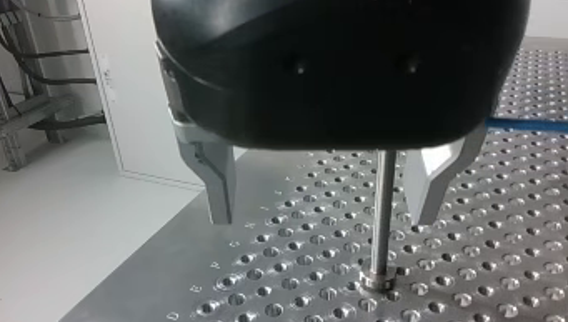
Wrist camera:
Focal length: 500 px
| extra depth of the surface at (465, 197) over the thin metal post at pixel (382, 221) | 3.3 in. |
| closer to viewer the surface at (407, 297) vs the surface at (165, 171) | The surface at (407, 297). |
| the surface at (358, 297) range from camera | 9.6 in. |
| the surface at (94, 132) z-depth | 83.0 in. |
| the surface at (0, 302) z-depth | 49.4 in. |
